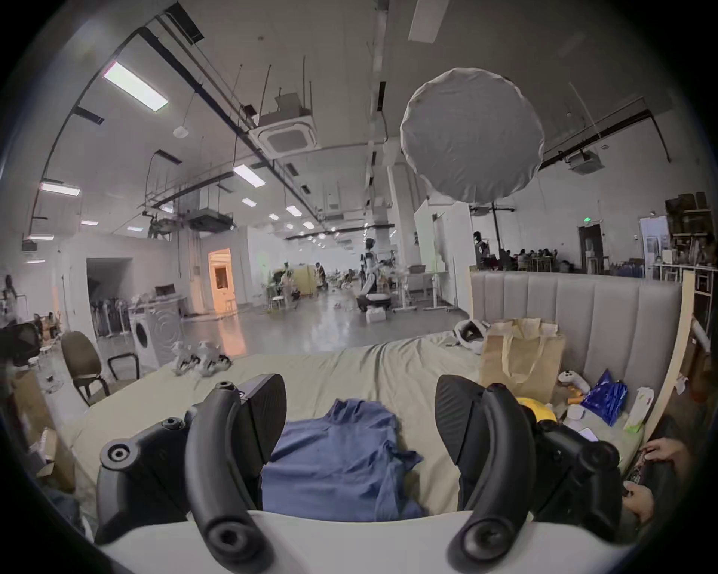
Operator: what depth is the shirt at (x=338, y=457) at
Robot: 0.4 m
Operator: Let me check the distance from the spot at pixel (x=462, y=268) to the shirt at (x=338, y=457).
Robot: 3.3 m
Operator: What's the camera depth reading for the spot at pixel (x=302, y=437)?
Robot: 0.5 m
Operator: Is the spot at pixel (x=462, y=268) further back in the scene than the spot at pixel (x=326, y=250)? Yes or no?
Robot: no
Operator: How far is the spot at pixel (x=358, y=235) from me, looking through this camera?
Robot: 7.7 m
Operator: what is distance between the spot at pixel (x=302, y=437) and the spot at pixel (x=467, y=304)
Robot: 3.2 m
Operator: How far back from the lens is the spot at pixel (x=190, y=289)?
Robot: 5.9 m
